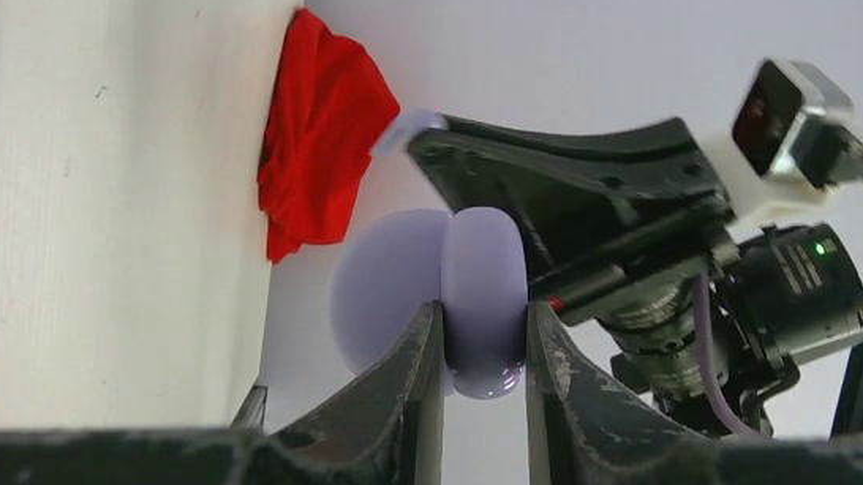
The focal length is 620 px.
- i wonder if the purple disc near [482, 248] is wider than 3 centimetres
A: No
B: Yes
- A
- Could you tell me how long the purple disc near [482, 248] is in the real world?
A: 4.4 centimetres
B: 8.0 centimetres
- A
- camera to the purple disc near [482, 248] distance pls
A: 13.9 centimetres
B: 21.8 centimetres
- A
